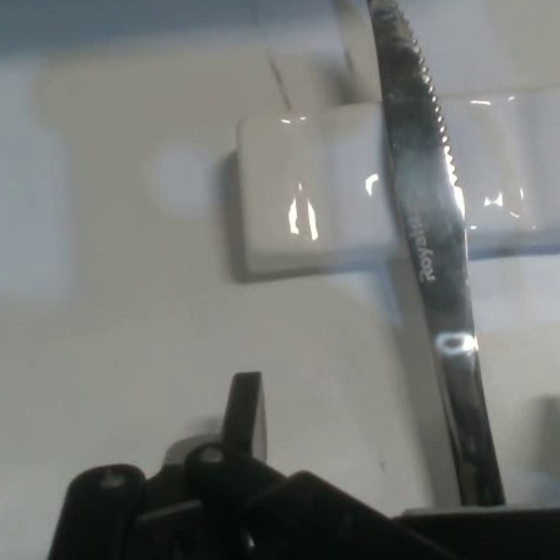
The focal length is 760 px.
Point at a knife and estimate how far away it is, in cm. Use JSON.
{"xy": [429, 196], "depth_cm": 21.0}
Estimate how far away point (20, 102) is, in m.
0.251
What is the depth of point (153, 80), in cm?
25.1
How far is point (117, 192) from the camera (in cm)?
23.8
